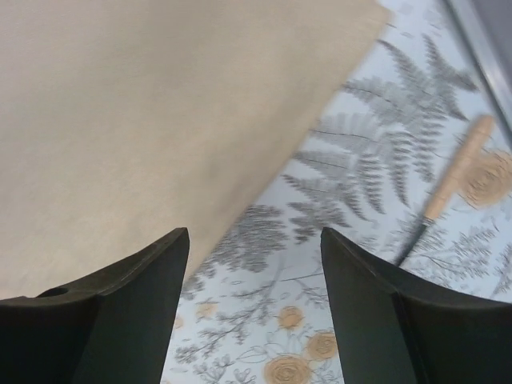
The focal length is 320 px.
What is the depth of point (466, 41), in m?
0.192
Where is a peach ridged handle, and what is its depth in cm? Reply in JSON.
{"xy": [481, 131], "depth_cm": 20.6}
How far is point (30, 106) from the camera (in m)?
0.207
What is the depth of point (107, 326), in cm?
7.2
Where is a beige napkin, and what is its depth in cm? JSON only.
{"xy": [152, 114], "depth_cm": 20.7}
